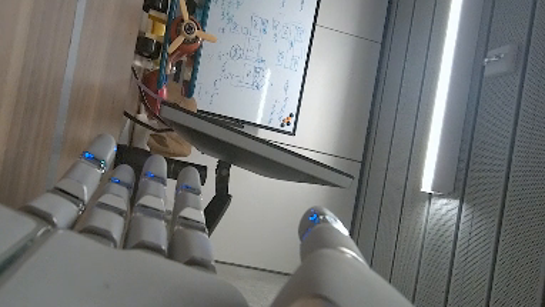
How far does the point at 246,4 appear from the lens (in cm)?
206.5

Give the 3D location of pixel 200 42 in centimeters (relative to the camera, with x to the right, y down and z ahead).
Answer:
(-16.7, -23.1, 70.8)

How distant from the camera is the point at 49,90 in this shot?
191 mm

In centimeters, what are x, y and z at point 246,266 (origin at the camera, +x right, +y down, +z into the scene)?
(-20.6, 76.1, 226.3)

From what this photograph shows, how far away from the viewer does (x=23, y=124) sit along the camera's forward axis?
0.536 feet

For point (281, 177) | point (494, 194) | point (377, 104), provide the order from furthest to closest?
point (377, 104), point (494, 194), point (281, 177)

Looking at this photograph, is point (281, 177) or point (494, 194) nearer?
point (281, 177)

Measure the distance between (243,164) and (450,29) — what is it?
5.591 feet

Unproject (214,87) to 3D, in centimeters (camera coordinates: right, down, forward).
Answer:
(-38.3, -38.5, 200.9)

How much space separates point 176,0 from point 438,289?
5.781 feet

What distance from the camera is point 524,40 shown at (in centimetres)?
165.9

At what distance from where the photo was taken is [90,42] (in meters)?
0.259

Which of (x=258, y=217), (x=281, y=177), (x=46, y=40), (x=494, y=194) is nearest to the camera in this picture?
(x=46, y=40)

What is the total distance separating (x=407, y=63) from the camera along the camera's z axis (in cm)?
232.8

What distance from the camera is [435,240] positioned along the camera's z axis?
183.6 centimetres

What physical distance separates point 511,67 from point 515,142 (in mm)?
324

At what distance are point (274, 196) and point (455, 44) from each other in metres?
1.288

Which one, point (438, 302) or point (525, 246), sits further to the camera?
point (438, 302)

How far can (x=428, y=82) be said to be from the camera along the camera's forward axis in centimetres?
212.6

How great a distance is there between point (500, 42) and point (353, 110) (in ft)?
3.007

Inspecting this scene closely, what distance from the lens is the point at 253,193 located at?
228.4 centimetres

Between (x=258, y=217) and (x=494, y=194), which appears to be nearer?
(x=494, y=194)

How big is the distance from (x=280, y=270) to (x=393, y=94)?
138.0 cm
